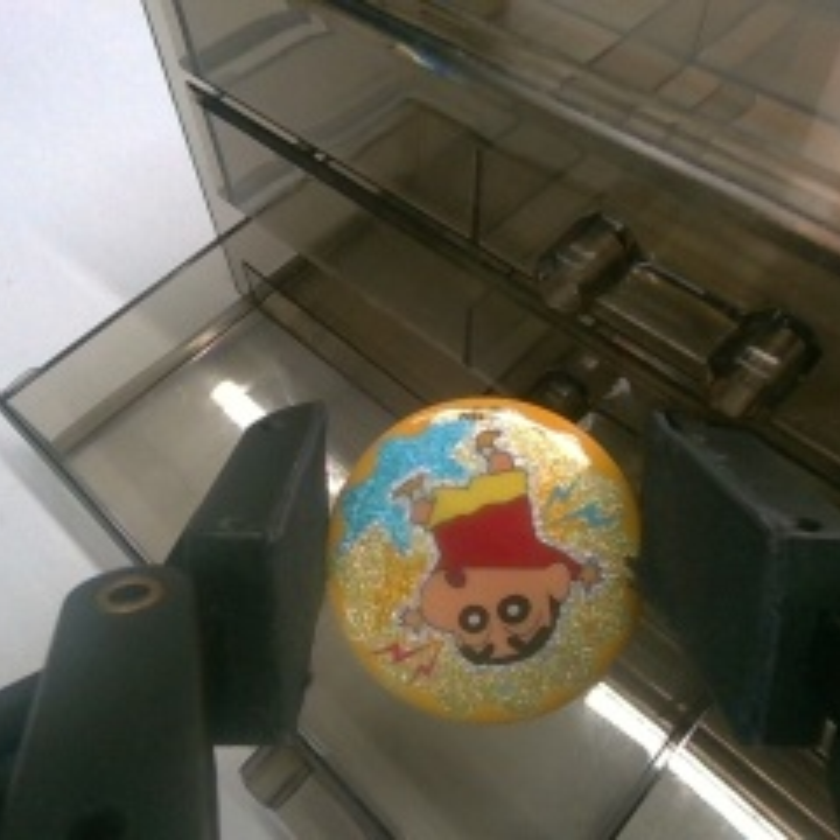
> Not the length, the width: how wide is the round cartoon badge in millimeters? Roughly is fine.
It's about 34 mm across.
